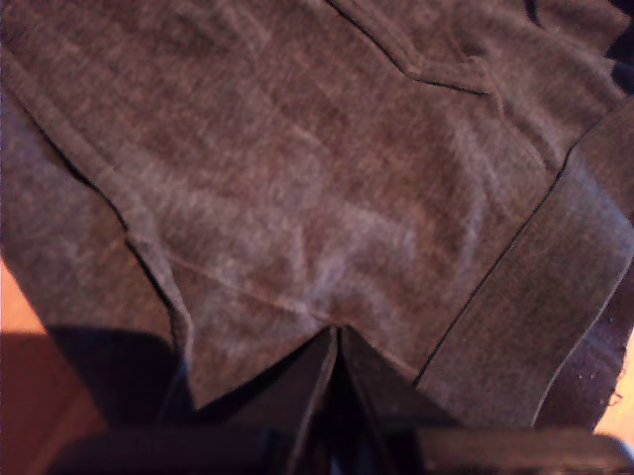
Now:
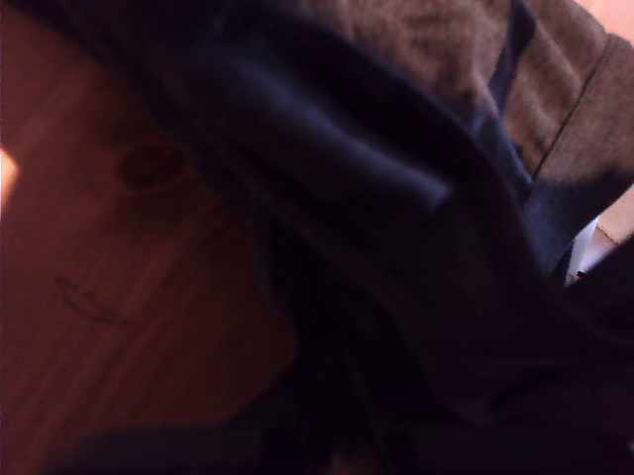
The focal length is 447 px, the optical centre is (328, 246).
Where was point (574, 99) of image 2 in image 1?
out of view
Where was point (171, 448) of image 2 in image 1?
on the gripper
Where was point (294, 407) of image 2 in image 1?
on the gripper
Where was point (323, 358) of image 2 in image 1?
on the gripper
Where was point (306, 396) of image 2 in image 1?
on the gripper
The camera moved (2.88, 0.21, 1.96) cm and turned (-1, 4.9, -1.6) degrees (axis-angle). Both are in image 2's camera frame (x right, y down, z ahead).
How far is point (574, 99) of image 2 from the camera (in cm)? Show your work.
Match in image 1: out of view, so can't triangulate
Depth by eye ~ 15.5 cm
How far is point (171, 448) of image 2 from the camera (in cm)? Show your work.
Match in image 1: it moves with the camera, so can't triangulate
Depth by eye ~ 5.5 cm
